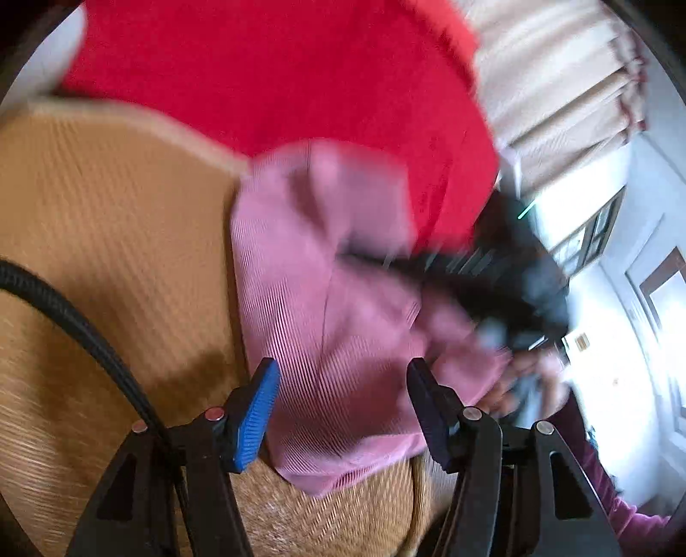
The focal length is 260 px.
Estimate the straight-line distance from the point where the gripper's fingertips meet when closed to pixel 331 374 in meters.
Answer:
0.015

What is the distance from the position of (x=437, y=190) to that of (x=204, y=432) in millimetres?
701

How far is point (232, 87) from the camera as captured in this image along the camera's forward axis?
26.0cm

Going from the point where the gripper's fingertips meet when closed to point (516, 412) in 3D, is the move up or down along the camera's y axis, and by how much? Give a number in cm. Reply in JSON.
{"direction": "down", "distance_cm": 4.9}

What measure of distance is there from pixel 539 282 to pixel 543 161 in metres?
1.783

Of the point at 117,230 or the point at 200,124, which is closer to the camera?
the point at 117,230

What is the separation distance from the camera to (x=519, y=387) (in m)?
0.146

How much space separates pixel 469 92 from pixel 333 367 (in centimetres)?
77.4

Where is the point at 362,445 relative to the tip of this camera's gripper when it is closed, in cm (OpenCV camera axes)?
(1.2, 5.2, 0.1)

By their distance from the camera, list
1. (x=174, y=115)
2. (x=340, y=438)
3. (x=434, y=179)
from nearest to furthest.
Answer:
(x=340, y=438) → (x=174, y=115) → (x=434, y=179)

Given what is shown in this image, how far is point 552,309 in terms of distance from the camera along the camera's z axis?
0.124 meters

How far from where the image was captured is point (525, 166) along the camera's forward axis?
1193 mm

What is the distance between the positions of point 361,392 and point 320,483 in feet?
0.234

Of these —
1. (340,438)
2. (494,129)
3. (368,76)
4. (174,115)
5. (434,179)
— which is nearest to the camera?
(340,438)

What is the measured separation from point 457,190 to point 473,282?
67.3 cm

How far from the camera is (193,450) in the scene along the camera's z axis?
0.058m

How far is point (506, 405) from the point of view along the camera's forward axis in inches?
5.62

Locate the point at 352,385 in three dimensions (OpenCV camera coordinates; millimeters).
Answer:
(6, 51, 139)

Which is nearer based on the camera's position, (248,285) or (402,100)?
(248,285)

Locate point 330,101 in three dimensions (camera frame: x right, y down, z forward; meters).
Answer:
(-0.018, -0.316, 0.354)

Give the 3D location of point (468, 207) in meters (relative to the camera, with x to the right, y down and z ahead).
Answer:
(0.419, -0.282, 0.773)

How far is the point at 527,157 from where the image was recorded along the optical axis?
3.690ft

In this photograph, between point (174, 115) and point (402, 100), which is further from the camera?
point (402, 100)

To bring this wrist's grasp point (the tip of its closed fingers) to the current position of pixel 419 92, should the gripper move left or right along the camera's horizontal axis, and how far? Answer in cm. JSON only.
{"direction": "right", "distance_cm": 16.9}

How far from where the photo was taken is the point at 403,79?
0.397 m

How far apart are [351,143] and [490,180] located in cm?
70.1

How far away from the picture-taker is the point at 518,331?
0.130 meters
